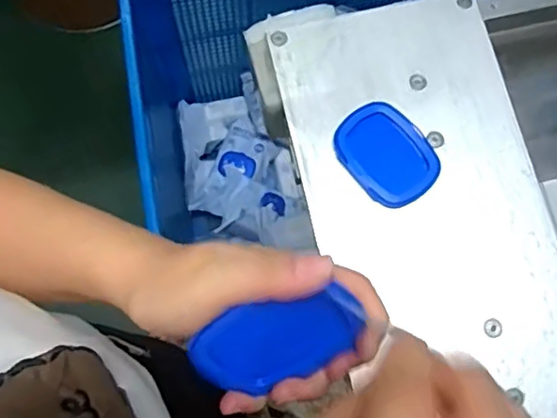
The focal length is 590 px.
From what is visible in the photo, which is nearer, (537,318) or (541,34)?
(537,318)

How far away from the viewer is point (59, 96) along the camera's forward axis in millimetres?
1699

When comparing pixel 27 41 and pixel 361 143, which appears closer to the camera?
pixel 361 143

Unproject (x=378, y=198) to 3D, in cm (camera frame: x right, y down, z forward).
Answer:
(7.6, -0.8, 45.1)

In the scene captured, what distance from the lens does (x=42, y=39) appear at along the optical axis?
1628 mm

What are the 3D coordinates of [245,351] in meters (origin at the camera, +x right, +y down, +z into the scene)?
(-0.016, 0.068, 0.284)

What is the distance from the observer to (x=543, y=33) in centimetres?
54.6

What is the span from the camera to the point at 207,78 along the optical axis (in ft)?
4.450

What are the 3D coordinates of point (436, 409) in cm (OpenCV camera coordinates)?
(5.4, 6.8, 20.1)

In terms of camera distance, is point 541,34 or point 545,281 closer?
point 545,281

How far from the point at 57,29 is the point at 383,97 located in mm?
1338

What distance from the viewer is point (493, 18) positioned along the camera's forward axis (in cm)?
51.5

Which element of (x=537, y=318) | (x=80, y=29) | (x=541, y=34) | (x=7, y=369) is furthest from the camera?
(x=80, y=29)

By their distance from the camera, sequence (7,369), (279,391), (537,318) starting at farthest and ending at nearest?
(537,318) → (279,391) → (7,369)

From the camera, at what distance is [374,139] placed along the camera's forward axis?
0.458 m

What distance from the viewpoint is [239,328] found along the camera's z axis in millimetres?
273

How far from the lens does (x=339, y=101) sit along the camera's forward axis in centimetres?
47.3

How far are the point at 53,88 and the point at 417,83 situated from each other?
145.2 centimetres

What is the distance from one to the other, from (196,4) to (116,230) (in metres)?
0.885

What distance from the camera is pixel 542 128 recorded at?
1.684 feet

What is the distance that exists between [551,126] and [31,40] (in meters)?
1.524

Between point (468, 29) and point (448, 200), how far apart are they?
0.146 meters

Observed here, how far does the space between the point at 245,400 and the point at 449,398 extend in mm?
123
